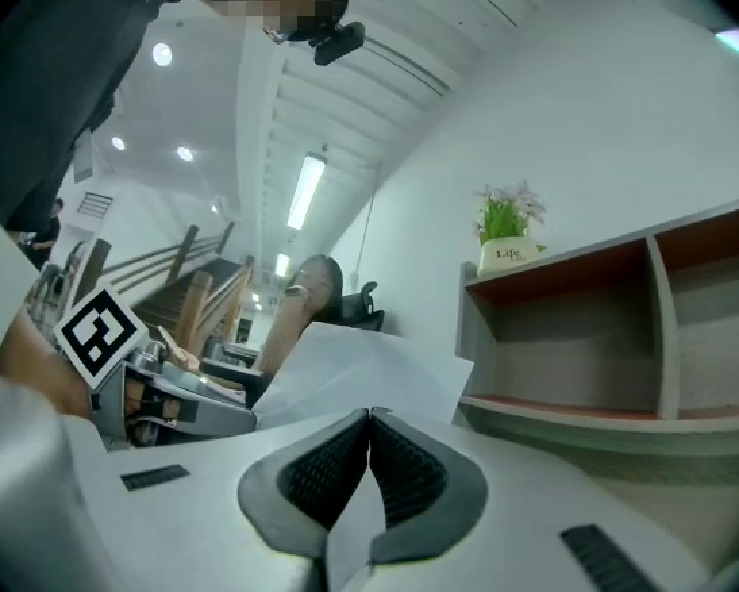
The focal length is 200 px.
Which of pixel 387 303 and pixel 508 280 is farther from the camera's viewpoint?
pixel 387 303

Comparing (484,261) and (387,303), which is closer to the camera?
(484,261)

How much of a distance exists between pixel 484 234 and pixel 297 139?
2.347 metres

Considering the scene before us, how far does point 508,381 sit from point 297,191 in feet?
7.935

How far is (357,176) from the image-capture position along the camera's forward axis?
2250 mm

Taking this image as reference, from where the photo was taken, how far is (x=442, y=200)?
0.807 meters

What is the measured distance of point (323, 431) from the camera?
7.8cm

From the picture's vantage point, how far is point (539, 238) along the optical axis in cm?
38.2

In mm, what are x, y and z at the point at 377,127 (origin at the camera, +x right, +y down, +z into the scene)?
(75, -1614, 1635)

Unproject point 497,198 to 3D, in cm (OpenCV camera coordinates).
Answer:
(24.4, -18.8, 33.0)

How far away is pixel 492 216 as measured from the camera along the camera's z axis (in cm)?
34.7

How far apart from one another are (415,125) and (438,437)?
2104 mm

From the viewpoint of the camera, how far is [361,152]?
6.316 feet

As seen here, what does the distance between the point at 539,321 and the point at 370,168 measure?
2.358 m

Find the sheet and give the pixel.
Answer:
(360, 361)

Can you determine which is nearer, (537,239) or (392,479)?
(392,479)

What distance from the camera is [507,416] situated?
12.36 inches

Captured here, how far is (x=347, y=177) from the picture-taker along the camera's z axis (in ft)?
7.513
